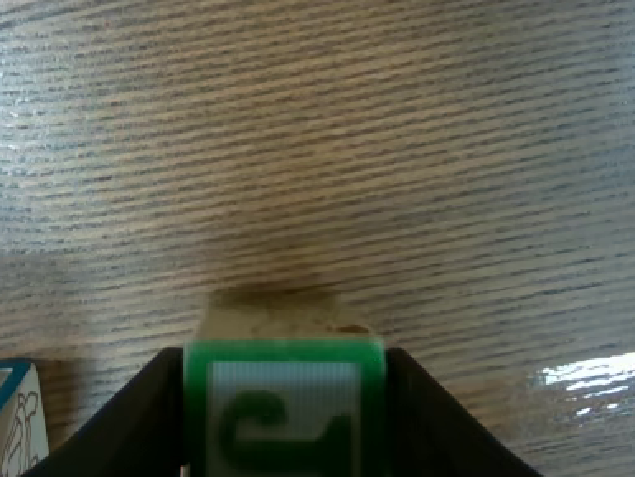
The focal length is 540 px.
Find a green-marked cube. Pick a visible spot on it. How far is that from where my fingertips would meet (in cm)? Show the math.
Where the fingertips would meet: pixel (286, 375), depth ≈ 9.5 cm
Green-marked cube: pixel (282, 393), depth ≈ 8.1 cm
Forward = object depth - fingertip depth = 8.1 - 9.5 = -1.4 cm
Right of the fingertips ≈ 0.0 cm
Down from the fingertips ≈ -0.2 cm
Total distance = √(forward² + right² + down²) = √((-1.4)² + 0.0² + (-0.2)²) = 1.4 cm
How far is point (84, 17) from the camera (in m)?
0.096
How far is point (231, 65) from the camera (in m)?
0.100
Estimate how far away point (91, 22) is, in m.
0.096
